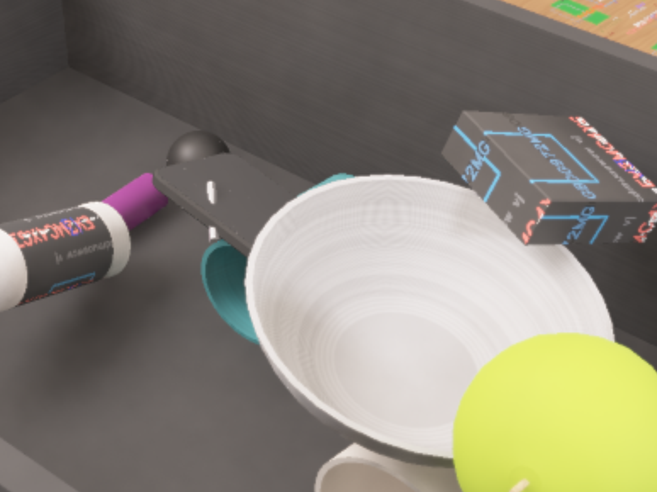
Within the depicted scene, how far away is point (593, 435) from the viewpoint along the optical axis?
39.5 centimetres

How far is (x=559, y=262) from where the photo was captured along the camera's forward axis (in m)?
0.565

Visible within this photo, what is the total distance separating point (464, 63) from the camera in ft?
2.236

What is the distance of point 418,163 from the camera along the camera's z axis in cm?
74.0

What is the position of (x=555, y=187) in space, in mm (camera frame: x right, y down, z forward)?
(103, -27, 550)

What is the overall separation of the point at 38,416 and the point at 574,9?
195.5 cm

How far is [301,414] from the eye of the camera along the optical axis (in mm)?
642

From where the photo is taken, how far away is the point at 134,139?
0.836 meters

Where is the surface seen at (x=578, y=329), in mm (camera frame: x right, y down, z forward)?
(114, 38, 549)

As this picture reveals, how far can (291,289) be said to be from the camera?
21.74 inches

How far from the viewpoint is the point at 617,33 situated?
2.327 metres

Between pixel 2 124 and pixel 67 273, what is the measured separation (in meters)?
0.239

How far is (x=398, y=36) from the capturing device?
2.299ft

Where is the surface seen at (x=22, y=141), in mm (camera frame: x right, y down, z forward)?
(-212, -72, 828)

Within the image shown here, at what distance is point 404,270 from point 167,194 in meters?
0.148
